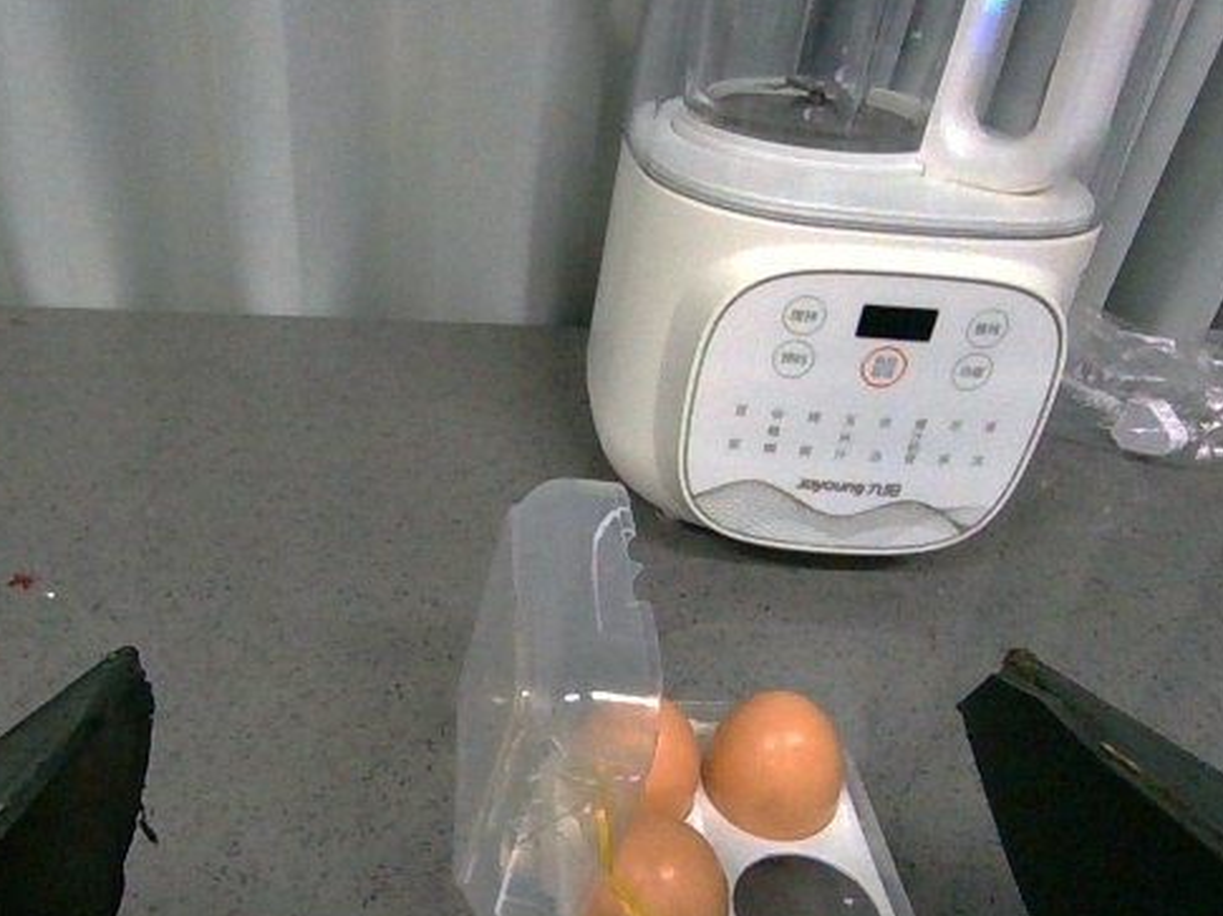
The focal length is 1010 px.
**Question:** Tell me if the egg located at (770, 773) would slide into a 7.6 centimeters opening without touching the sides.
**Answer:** Yep.

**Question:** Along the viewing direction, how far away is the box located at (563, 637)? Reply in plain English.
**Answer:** The box located at (563, 637) sits about 22.7 centimeters away.

